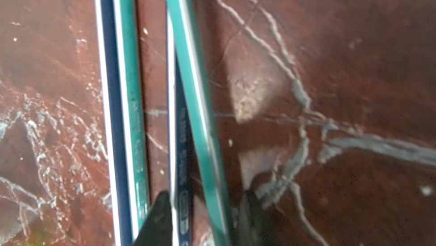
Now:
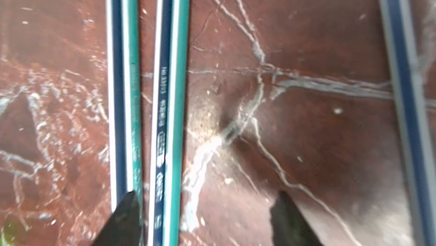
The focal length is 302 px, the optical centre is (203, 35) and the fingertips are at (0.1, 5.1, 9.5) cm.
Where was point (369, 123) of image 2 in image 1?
out of view
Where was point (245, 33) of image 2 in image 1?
[281, 67]
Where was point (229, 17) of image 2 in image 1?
[257, 43]
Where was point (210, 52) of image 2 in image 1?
[232, 90]
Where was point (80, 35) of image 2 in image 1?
[73, 57]
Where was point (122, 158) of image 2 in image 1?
[126, 207]
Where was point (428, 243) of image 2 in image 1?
out of view
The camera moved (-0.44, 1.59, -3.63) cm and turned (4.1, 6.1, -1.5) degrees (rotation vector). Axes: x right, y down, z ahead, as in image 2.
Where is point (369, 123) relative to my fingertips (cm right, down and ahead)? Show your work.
Same point in image 1: out of view, so can't triangulate
Depth ≈ 10.9 cm
Right of the camera ≈ 6.0 cm
Down from the camera ≈ 3.0 cm
Offset = (right, down, depth) - fingertips = (6.0, 3.0, 10.9) - (0.1, 5.1, 9.5) = (5.9, -2.1, 1.4) cm
If I closed now, would that point be between the fingertips? no
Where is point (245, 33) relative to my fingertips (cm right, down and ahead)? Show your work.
Same point in image 1: (281, 67)
Lens distortion: small
Without the rotation = (281, 67) rotated by (-4.1, -6.1, 1.5) degrees = (247, 90)
Disparity in y = 90 - 33 = 57 px
Pixels from centre = 90 - 35 = 55 px
Depth = (focal length * move down - pixels from centre * move ahead) / disparity = (302 * 1.59 - 55 * (-3.63)) / 57 = (480.18 - (-199.65)) / 57 = 679.83 / 57 = 11.9 cm
Right of the camera = (x - centre x) * depth / focal length = (245 - 203) * 11.9 / 302 = 1.7 cm
Down from the camera = (y - centre y) * depth / focal length = (33 - 35) * 11.9 / 302 = -0.1 cm
Offset = (right, down, depth) - fingertips = (1.7, -0.1, 11.9) - (0.1, 5.1, 9.5) = (1.6, -5.2, 2.4) cm
If I closed now, would that point be between the fingertips? no
